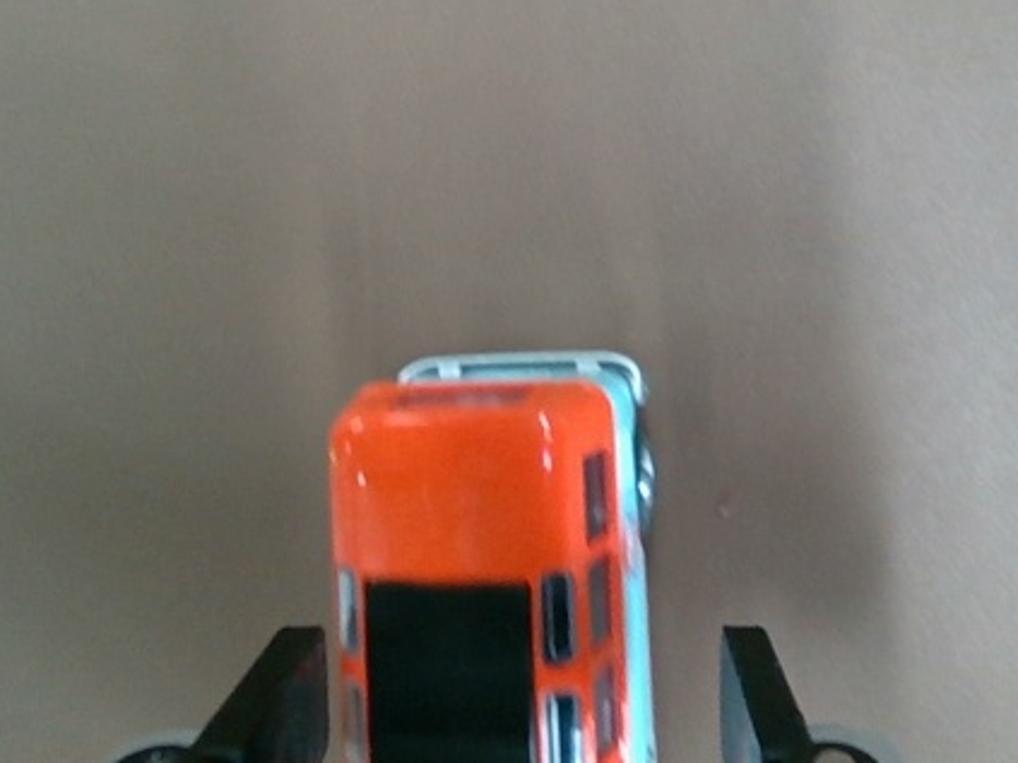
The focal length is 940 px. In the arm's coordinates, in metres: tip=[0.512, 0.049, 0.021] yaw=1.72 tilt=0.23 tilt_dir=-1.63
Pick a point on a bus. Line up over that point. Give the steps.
Bus: at (494, 684)
Where the gripper would land: (521, 664)
Error right in the picture ≈ 0.004 m
Error up in the picture ≈ 0.009 m, ignoring height (the point only appears below the landing spot because of the viewpoint)
Picture right, in the arm's axes = (cos(yaw), sin(yaw)) = (cos(1.72), sin(1.72)) = (-0.149, 0.989)
Picture up, in the arm's axes = (-sin(yaw), cos(yaw)) = (-0.989, -0.149)
Move = error right × picture right + error up × picture up = 0.004 × (-0.149, 0.989) + 0.009 × (-0.989, -0.149) = (-0.009, 0.003) m
Goal = tip + move = (0.512, 0.049) + (-0.009, 0.003) = (0.503, 0.052) m
Length of the move = √((-0.009)² + 0.003²) = 0.009 m
Lined up already (within 0.02 m)? 0.009 < 0.02, so yes
